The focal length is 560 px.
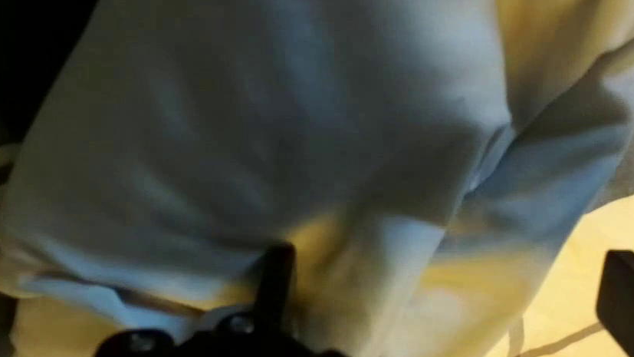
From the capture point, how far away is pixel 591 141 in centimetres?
15.1

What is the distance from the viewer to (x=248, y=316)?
0.12 m

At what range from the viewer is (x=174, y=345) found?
110mm

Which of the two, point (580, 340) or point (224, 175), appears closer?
point (224, 175)

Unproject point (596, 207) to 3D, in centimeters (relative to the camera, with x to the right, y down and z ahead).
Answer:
(12.1, 1.3, 23.9)

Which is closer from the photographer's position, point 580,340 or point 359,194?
point 359,194

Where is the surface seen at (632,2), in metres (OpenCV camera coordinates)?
(0.074, -0.041, 0.132)

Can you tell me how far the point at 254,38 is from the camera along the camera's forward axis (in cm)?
12.4

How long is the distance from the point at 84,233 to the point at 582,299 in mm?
229

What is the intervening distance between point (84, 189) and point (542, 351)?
9.36 inches

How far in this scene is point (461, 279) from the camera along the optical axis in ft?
0.55

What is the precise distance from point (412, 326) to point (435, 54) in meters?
0.08

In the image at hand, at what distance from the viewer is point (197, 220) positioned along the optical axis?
5.66 inches

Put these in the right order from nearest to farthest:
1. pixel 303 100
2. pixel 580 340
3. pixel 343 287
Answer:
1. pixel 303 100
2. pixel 343 287
3. pixel 580 340

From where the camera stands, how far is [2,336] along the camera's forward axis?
17.6 cm

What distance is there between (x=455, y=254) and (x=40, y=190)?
0.367 ft

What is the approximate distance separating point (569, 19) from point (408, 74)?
0.145ft

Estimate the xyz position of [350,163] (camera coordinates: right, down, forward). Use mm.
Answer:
(9, -4, 140)

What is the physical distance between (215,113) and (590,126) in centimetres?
9.9

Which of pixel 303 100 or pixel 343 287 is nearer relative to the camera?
pixel 303 100

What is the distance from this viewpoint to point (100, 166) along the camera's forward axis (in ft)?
0.45

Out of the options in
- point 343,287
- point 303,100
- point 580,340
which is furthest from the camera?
point 580,340

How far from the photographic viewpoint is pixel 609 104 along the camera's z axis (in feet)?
0.48
